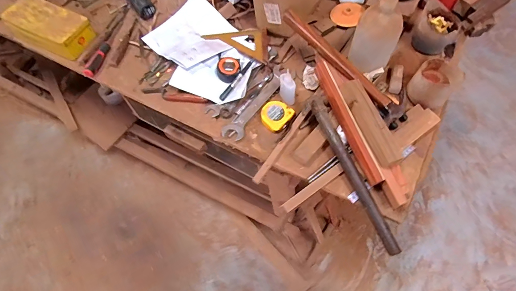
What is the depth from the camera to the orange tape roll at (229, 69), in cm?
79.2
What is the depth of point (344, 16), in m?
0.856
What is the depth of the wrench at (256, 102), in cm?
76.7
